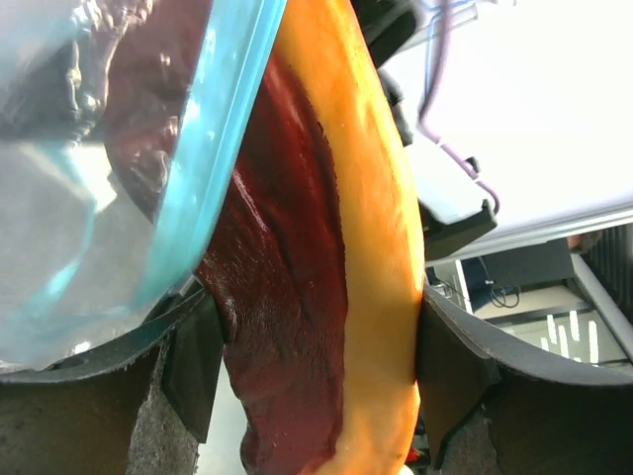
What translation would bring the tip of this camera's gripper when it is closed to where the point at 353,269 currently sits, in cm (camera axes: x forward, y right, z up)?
(-3.3, 1.1, 0.9)

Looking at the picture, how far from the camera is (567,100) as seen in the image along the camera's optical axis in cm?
68.4

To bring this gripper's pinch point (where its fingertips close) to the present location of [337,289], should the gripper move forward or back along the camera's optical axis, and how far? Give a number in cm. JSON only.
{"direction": "back", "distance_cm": 2.9}

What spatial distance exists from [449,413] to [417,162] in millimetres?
291

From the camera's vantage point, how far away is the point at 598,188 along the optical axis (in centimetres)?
84.4

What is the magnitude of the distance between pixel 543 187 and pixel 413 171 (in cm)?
61.6

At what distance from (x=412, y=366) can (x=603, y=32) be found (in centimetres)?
71.8

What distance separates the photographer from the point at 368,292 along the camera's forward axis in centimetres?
11.8

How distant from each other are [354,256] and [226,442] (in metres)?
0.588

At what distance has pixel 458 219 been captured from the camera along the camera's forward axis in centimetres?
46.7

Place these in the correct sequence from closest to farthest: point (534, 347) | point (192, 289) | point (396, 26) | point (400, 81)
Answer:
point (534, 347)
point (192, 289)
point (396, 26)
point (400, 81)

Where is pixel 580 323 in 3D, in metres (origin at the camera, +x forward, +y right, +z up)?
(3.114, 2.093, -0.683)

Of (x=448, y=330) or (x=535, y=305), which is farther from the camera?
(x=535, y=305)

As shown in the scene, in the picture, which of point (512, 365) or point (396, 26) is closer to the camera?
point (512, 365)

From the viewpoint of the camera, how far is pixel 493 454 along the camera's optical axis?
7.5 centimetres

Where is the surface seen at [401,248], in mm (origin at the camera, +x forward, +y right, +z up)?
(112, 23, -3)

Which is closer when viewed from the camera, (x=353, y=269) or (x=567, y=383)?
(x=567, y=383)

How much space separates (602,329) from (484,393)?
3.886 m

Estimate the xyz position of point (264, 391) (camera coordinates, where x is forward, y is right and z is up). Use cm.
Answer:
(14.1, -2.1, -5.6)

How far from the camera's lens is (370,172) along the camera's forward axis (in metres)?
0.105

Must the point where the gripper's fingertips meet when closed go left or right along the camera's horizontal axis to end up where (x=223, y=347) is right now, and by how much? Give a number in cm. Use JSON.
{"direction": "left", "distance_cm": 3.3}

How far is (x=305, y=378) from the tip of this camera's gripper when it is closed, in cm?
3.3

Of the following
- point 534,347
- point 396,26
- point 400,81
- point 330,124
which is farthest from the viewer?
point 400,81

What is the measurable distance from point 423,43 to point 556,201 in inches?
19.96

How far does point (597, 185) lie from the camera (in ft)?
2.743

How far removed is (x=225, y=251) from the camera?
124 mm

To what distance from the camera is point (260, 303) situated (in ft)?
0.423
